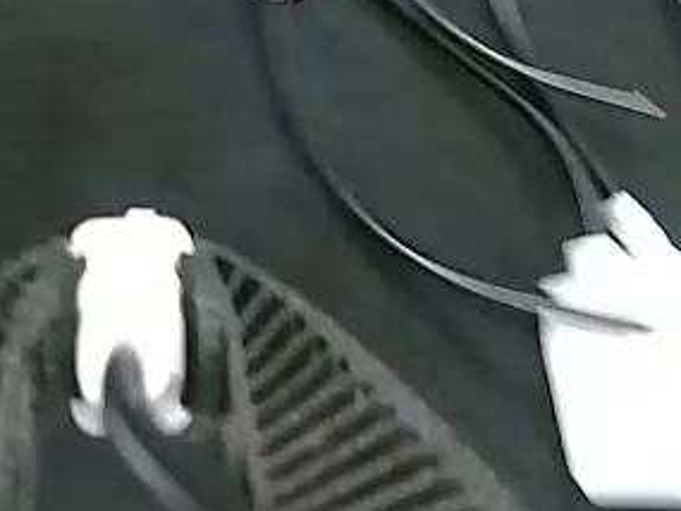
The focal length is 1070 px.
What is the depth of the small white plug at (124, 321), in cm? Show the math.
Physical span ≈ 1.2 cm
Endpoints: (78, 322), (186, 321)
Span in pixels = √((186 − 78)² + (322 − 321)²) = 108 px
Depth = focal length × physical span ÷ span in pixels = 1070 × 1.2 ÷ 108 = 11.9 cm
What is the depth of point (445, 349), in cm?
25.1
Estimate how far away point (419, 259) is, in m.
0.252
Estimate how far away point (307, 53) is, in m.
0.257
